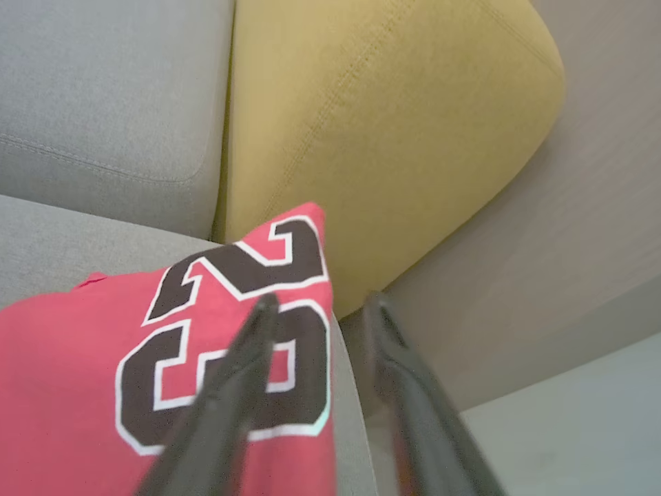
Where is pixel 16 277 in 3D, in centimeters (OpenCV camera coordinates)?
(-22.7, 2.1, 22.8)

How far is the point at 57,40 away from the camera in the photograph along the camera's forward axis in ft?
1.433

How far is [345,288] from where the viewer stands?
0.547 m

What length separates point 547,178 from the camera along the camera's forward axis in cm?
44.1

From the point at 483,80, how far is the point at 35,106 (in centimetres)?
47.1

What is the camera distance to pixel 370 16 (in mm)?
331

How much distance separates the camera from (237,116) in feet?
2.018

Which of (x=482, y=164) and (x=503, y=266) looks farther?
(x=503, y=266)

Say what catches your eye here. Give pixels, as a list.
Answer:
- red garment (34, 386)

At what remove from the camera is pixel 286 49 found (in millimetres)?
463

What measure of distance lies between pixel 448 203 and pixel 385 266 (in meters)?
0.133

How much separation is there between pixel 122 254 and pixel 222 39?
0.671m

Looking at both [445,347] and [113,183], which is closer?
[113,183]

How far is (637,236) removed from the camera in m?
0.351

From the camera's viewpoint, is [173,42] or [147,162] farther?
[173,42]

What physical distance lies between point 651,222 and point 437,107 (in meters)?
0.245

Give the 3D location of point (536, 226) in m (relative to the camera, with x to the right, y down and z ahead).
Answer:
(0.262, -0.026, 0.442)

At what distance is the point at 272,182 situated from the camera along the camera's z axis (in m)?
0.430
